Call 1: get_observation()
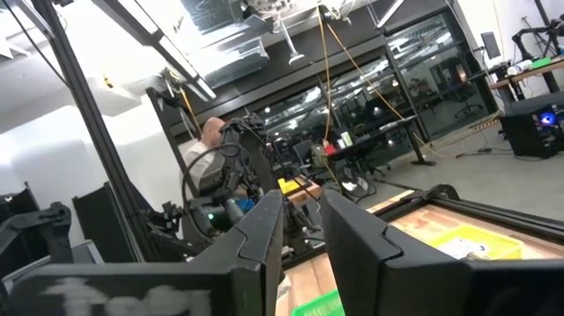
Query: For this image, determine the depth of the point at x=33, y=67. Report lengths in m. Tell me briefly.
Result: Maybe 2.98 m.
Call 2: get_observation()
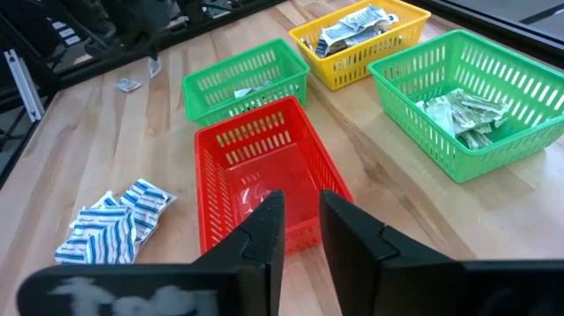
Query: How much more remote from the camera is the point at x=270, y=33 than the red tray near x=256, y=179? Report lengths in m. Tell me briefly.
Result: 0.26 m behind.
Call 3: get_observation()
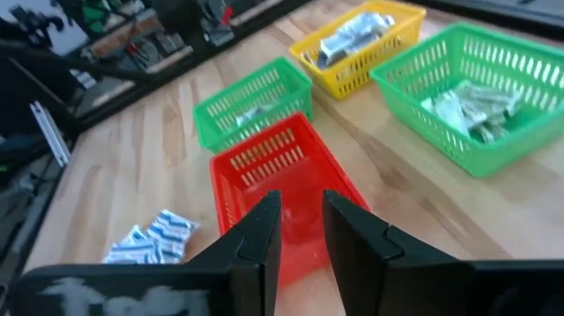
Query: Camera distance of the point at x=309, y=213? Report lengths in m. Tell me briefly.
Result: Around 0.29 m.
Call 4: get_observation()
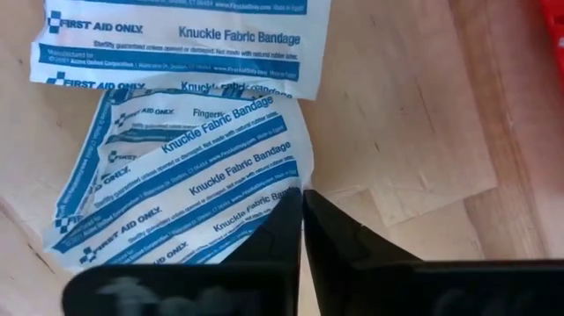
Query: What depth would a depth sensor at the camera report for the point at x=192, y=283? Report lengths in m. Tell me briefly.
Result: Around 0.03 m.
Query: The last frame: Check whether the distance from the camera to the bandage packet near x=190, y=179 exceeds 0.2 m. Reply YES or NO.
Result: NO
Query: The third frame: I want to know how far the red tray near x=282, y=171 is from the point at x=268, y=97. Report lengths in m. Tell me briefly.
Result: 0.15 m
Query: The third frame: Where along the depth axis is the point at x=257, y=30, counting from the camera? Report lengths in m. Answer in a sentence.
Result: I'd say 0.69 m.
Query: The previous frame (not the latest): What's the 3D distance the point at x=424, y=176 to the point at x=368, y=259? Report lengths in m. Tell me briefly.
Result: Looks like 0.23 m.
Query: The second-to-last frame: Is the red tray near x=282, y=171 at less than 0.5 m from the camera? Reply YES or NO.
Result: YES
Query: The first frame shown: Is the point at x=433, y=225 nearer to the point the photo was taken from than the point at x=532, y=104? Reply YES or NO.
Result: YES
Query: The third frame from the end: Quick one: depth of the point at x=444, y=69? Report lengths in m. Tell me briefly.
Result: About 0.32 m.
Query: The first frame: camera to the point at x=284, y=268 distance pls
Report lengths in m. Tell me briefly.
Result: About 0.76 m.
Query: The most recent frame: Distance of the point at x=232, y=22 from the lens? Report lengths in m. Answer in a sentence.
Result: The camera is 0.09 m from the point at x=232, y=22.
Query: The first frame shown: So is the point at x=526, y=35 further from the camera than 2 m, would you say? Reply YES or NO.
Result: YES
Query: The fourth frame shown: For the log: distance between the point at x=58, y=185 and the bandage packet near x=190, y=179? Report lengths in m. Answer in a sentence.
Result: It's about 0.05 m.
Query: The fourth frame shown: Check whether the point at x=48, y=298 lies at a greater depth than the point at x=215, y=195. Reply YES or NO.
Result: YES
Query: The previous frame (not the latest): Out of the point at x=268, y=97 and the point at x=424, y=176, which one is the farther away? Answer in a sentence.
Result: I think the point at x=268, y=97.
